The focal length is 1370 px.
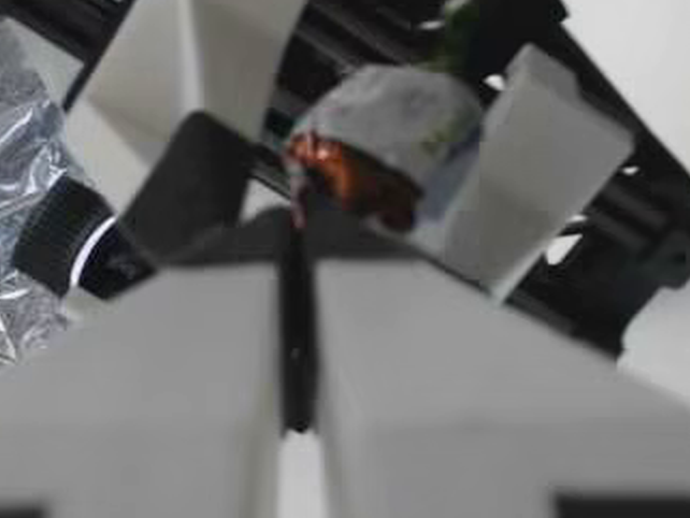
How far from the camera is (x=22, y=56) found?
991 millimetres

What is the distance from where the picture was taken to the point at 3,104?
3.286 feet

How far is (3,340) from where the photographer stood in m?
1.06

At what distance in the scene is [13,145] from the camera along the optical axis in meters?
1.01

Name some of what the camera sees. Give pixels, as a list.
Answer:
- candy (385, 132)

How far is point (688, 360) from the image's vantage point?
0.86m
